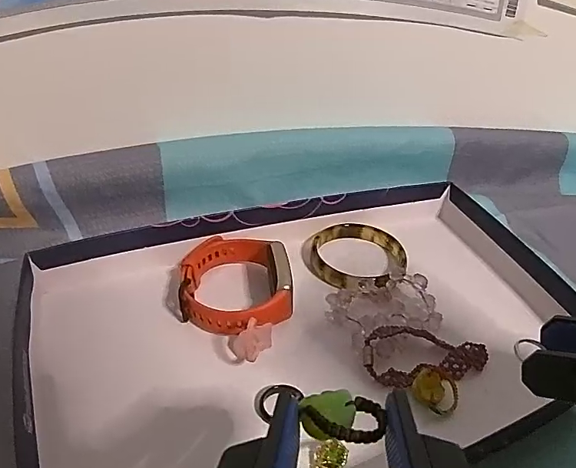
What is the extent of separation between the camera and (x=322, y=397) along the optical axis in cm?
12.1

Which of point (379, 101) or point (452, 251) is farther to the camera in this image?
point (379, 101)

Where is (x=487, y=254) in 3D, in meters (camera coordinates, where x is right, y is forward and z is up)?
(0.139, 0.311, -0.012)

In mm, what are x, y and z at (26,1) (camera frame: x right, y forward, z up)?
(-175, 249, 156)

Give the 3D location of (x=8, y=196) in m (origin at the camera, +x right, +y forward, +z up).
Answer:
(-0.199, 0.293, 0.031)

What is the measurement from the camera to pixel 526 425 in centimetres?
18.0

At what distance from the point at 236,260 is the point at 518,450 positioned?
0.192 m

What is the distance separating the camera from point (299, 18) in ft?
1.058

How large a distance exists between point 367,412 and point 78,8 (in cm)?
29.6

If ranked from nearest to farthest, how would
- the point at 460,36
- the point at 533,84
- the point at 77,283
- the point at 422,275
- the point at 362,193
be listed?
the point at 77,283
the point at 422,275
the point at 362,193
the point at 460,36
the point at 533,84

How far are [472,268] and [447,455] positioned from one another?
0.787ft

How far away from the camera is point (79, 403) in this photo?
0.199 meters

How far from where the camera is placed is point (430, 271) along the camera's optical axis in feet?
0.976

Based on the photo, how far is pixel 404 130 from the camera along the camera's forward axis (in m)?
0.396

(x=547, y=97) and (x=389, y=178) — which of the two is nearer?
(x=389, y=178)

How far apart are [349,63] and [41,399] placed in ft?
1.028

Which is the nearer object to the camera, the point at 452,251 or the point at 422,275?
the point at 422,275

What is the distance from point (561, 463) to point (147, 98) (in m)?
0.341

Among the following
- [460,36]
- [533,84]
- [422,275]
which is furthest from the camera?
[533,84]

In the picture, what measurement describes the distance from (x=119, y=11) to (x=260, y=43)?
105mm

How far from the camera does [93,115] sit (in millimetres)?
310

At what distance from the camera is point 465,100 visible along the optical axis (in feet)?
1.337

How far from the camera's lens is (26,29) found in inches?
10.23
